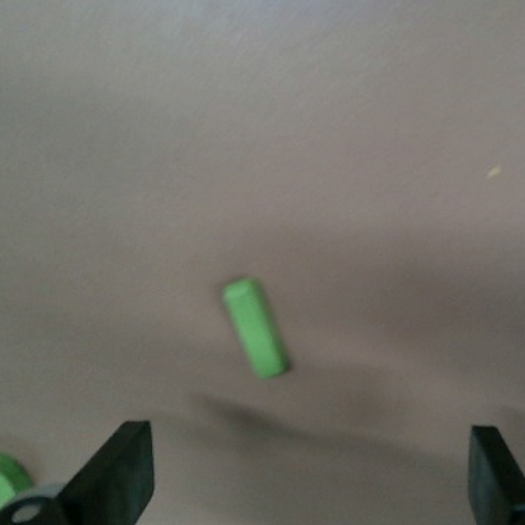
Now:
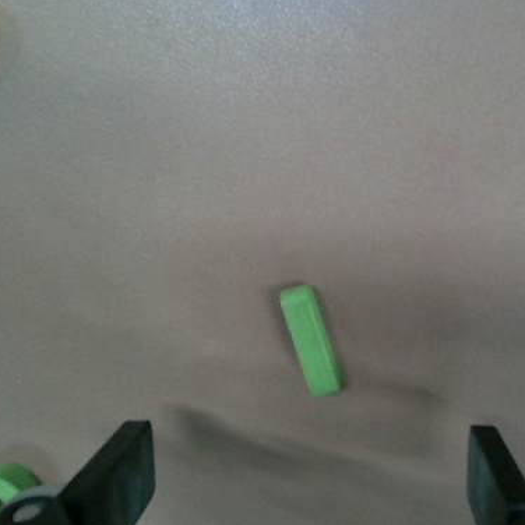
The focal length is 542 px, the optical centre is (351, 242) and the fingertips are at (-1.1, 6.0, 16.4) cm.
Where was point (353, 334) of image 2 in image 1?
[297, 321]
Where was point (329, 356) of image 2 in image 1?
[272, 342]
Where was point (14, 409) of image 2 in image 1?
out of view
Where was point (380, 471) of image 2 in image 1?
[328, 443]
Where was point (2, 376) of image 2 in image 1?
out of view
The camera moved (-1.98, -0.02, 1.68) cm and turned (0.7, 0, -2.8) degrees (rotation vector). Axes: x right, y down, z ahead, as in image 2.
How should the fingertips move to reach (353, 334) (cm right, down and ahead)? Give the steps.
Match in image 1: (297, 321)
Lens distortion: small
Corrected for the turn = (297, 321) rotated by (-0.7, 0, 2.8) degrees = (293, 325)
Disparity in x = 293 - 353 = -60 px
Pixels from centre = 293 - 351 = -58 px
Depth = (focal length · move right - pixels from centre · move ahead) / disparity = (542 · (-1.98) - (-58) · 1.68) / (-60) = (-1073.16 - (-97.44)) / (-60) = -975.72 / (-60) = 16.3 cm
Right of the camera = (x - centre x) · depth / focal length = (353 - 351) · 16.3 / 542 = 0.1 cm
Down from the camera = (y - centre y) · depth / focal length = (334 - 242) · 16.3 / 542 = 2.8 cm
From the fingertips = (right, down, depth) - fingertips = (0.1, 2.8, 16.3) - (-1.1, 6.0, 16.4) = (1.2, -3.2, -0.1) cm
Is that point where the fingertips would close? no
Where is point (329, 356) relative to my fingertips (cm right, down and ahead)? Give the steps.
Match in image 1: (272, 342)
Lens distortion: small
Corrected for the turn = (272, 342) rotated by (-0.7, 0, 2.8) degrees = (267, 345)
Disparity in x = 267 - 329 = -62 px
Pixels from centre = 267 - 351 = -84 px
Depth = (focal length · move right - pixels from centre · move ahead) / disparity = (542 · (-1.98) - (-84) · 1.68) / (-62) = (-1073.16 - (-141.12)) / (-62) = -932.04 / (-62) = 15.0 cm
Right of the camera = (x - centre x) · depth / focal length = (329 - 351) · 15.0 / 542 = -0.6 cm
Down from the camera = (y - centre y) · depth / focal length = (356 - 242) · 15.0 / 542 = 3.2 cm
From the fingertips = (right, down, depth) - fingertips = (-0.6, 3.2, 15.0) - (-1.1, 6.0, 16.4) = (0.5, -2.8, -1.4) cm
Is that point where the fingertips would close? no
